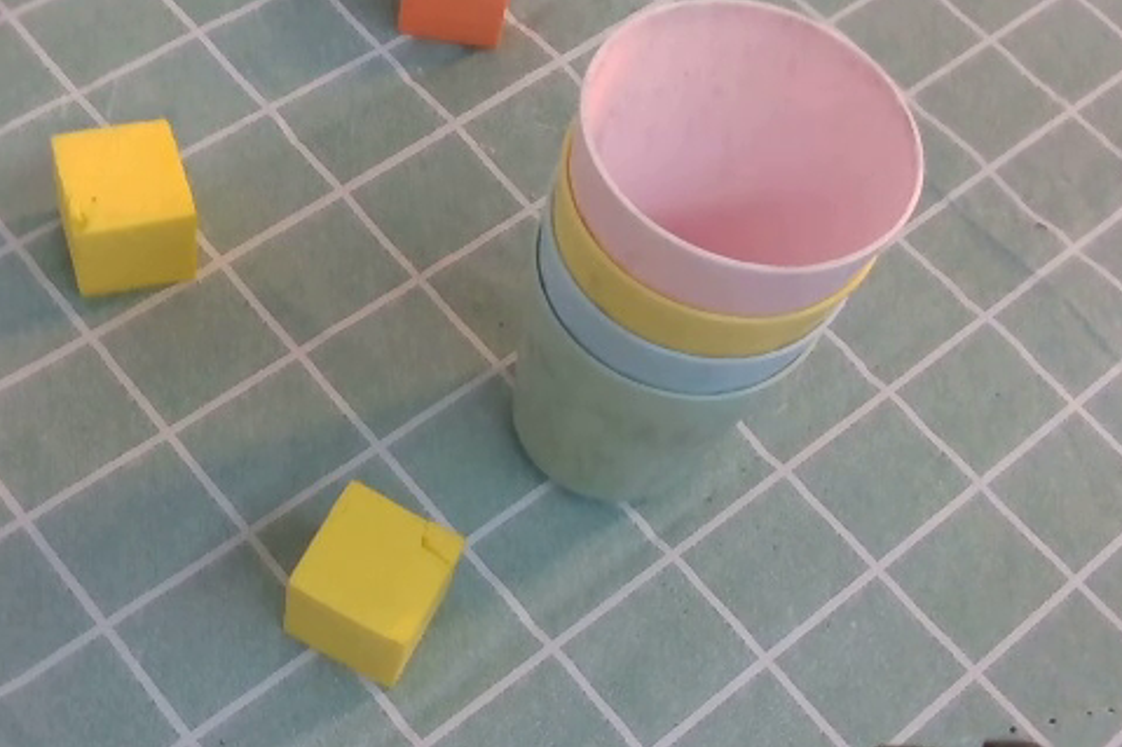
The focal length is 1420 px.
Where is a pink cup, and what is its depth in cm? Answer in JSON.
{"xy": [746, 153], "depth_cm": 35.9}
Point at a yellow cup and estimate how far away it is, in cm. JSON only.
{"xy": [647, 312], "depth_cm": 32.8}
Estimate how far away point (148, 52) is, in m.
0.480
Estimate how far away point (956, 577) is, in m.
0.430
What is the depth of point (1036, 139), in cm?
51.2
